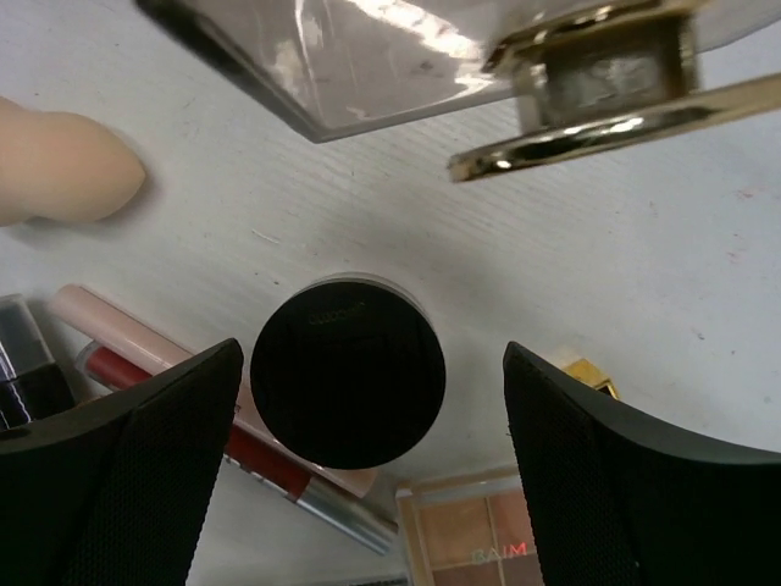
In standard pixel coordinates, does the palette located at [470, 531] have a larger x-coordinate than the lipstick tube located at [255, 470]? yes
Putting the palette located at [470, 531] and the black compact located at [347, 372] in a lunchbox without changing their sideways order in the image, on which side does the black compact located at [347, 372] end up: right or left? left
